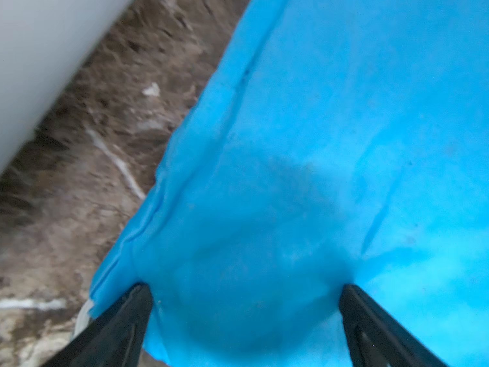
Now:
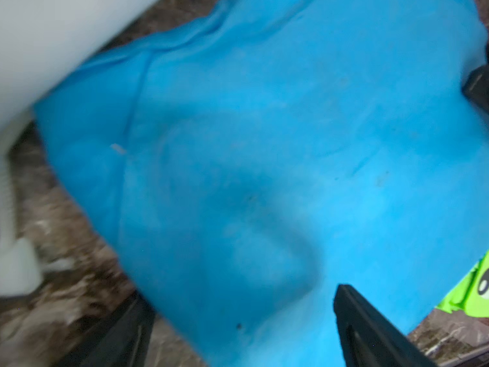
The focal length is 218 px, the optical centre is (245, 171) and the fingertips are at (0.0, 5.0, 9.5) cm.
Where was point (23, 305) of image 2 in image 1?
[33, 335]
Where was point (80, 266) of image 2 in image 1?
[71, 305]
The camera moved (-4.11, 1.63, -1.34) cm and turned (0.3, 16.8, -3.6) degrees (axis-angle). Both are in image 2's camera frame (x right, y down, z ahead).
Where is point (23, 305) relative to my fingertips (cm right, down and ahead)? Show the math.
Match in image 1: (33, 335)
Lens distortion: small
Corrected for the turn = (33, 335) rotated by (-0.3, -16.8, 3.6) degrees = (-169, 396)
Disparity in x = -169 - 23 = -192 px
Pixels from centre = -169 - 245 = -414 px
Depth = (focal length × move right - pixels from centre × move ahead) / disparity = (218 × (-4.11) - (-414) × (-1.34)) / (-192) = (-895.98 - 554.76) / (-192) = -1450.74 / (-192) = 7.6 cm
Right of the camera ≈ -7.8 cm
Down from the camera ≈ 4.4 cm
From the fingertips = (right, down, depth) - fingertips = (-7.8, 4.4, 7.6) - (0.0, 5.0, 9.5) = (-7.8, -0.6, -1.9) cm
Between the fingers? no
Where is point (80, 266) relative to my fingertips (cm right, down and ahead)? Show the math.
Match in image 1: (71, 305)
Lens distortion: small
Corrected for the turn = (71, 305) rotated by (-0.3, -16.8, 3.6) degrees = (-86, 341)
Disparity in x = -86 - 80 = -166 px
Pixels from centre = -86 - 245 = -331 px
Depth = (focal length × move right - pixels from centre × move ahead) / disparity = (218 × (-4.11) - (-331) × (-1.34)) / (-166) = (-895.98 - 443.54) / (-166) = -1339.52 / (-166) = 8.1 cm
Right of the camera ≈ -6.1 cm
Down from the camera ≈ 3.3 cm
From the fingertips = (right, down, depth) - fingertips = (-6.1, 3.3, 8.1) - (0.0, 5.0, 9.5) = (-6.1, -1.7, -1.4) cm
Between the fingers? no
